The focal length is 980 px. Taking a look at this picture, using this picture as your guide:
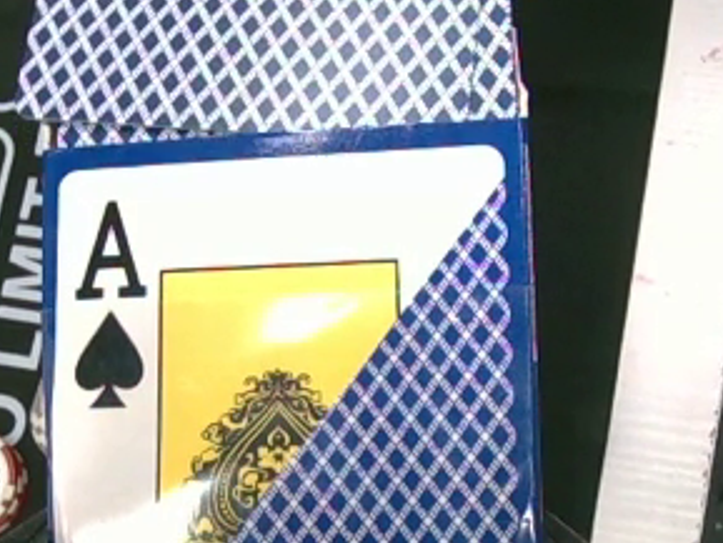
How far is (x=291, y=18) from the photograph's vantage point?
0.14 meters

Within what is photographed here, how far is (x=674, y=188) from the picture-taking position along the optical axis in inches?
14.57

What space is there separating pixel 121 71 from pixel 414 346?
0.06m

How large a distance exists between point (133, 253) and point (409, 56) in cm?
4.5

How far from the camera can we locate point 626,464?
1.124 ft

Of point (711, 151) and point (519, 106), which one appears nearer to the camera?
point (519, 106)

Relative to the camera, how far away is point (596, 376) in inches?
13.90

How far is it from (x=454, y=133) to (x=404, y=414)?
3.7cm

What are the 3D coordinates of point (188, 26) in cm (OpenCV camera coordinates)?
(-2.4, -3.4, 14.2)

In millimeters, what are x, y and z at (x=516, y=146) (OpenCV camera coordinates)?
(20, -16, 129)

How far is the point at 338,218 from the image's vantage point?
12.9 centimetres

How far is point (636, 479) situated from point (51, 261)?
26.3 centimetres

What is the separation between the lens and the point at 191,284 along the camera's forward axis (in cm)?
12.8

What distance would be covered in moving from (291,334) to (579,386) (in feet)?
0.81

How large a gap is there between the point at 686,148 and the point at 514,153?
266 millimetres

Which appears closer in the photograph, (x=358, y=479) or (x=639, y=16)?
(x=358, y=479)

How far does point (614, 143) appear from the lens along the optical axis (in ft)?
1.24

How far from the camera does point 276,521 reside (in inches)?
4.67

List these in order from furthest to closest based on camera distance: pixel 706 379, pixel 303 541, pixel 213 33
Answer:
1. pixel 706 379
2. pixel 213 33
3. pixel 303 541

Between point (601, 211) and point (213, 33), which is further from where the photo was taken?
point (601, 211)

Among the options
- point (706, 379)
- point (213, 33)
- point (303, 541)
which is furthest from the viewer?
point (706, 379)

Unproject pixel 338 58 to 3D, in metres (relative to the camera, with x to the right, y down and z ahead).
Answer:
(-0.003, -0.028, 0.138)

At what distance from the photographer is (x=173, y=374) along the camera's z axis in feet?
0.41
